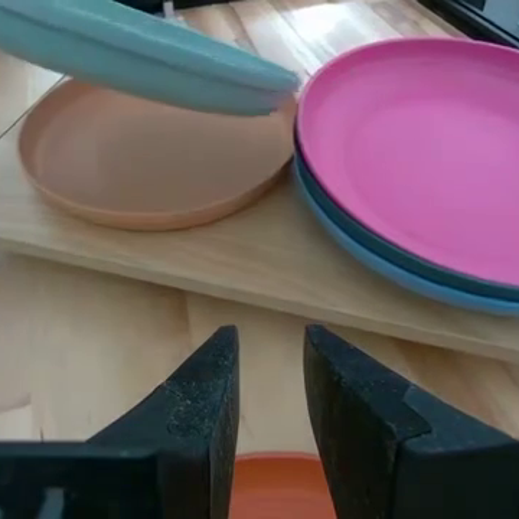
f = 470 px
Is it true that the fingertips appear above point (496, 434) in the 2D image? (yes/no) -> Yes.
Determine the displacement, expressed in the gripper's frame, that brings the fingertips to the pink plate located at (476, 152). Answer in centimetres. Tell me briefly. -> You'd move 13.1 centimetres right, 2.0 centimetres up and 18.1 centimetres forward.
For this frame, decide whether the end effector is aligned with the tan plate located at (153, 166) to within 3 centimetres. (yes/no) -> No.
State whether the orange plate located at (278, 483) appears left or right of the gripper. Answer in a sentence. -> To reach the orange plate located at (278, 483), the hand has to go right.
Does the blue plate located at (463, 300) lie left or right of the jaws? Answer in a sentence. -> To bring the tool in line with the blue plate located at (463, 300), nudge it right.
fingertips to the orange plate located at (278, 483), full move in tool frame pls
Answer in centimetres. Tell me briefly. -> Move 1.2 centimetres right, 12.4 centimetres down and 7.9 centimetres forward.
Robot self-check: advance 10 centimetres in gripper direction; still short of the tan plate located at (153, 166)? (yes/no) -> Yes.
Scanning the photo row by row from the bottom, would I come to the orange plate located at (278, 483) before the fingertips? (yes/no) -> Yes.
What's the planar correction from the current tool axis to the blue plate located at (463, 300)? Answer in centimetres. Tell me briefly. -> The gripper should go 9.0 centimetres right and 3.2 centimetres down.
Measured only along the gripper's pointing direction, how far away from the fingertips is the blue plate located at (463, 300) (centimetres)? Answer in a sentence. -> The remaining forward travel before the fingers are even with the blue plate located at (463, 300) is 8.9 centimetres.
